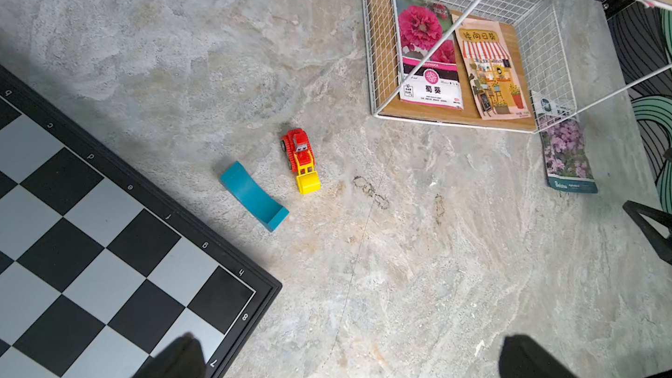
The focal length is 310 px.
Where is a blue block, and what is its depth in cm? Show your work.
Position in the image: (254, 197)
Edges: (227, 170), (280, 223)
Apparent span = √((280 - 227)² + (223 - 170)²) = 75 px
Physical span ≈ 7.7 cm
Depth = focal length · physical span / apparent span = 310 · 7.7 / 75 = 31.8 cm
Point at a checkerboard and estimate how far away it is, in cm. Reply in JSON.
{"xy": [32, 204], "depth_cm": 25.2}
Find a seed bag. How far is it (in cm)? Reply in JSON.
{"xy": [566, 153], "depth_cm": 55.6}
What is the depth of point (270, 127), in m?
0.379
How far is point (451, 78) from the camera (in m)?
0.492
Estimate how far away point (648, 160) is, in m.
0.716
